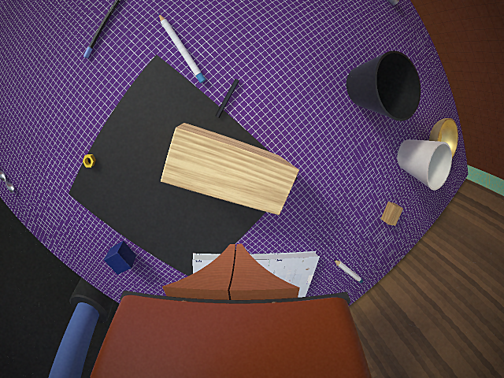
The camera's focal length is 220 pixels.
is the spot at column 219, row 142 more right than the gripper fingers
(yes/no)
Answer:
No
Looking at the image, how far left or right of the fingertips is the cup near column 390, row 86? Give it in cm. Just the number. Use signs: + is right.
Answer:
21.6
Can you tell me how I should move the hand, sideways, vertically and forward or back, to get to the driver bit near column 227, row 98? Give it in cm. Just the number. Positive means right and up and forward.
Answer:
-2.0, 7.1, 18.3
alignment move for the cup near column 420, row 159? Give it in cm. Just the number. Count right and up as positive.
Answer:
27.5, 0.3
Before approaching the block near column 227, row 169, how far must I move horizontally and vertically to be lined up? Give it in cm. Just the number. Count right and up as positive.
Answer:
-1.4, 0.6
How much further along its pointing direction must the tool tip go to reach the level of the pen near column 182, row 49? Give it in cm. Just the number.
Answer:
17.7
To center the pen near column 182, row 49 on the gripper's axis, what sideways and vertical motion is required? Give it in cm. Just the number. Positive means right and up.
Answer:
-7.3, 13.6
Advance the TCP 31 cm along its approach direction: would it remain short of the cup near column 420, row 159? (yes/no)
Answer:
No
